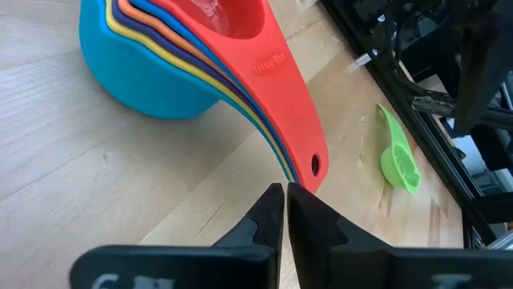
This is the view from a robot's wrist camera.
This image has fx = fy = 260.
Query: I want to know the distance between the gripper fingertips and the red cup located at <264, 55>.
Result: 5.9 cm.
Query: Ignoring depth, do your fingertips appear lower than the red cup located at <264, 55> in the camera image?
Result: Yes.
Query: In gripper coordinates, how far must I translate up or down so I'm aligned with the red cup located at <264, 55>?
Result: Up by 5.4 cm.
